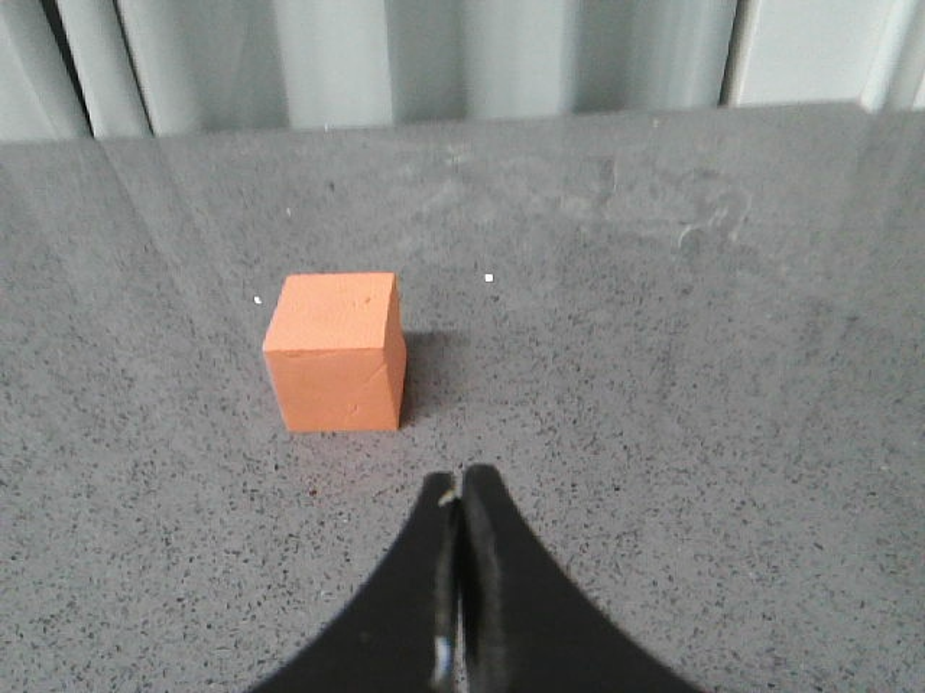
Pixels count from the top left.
> What's the camera's distance to the orange cube located at 336,354? Report lengths in inches. Reply in plain English.
Depth: 13.6 inches.
> Tell me the sideways offset of the orange cube located at 336,354 relative to the end effector. Report lengths in inches. Reply in plain English.
About 2.5 inches to the left, I think.
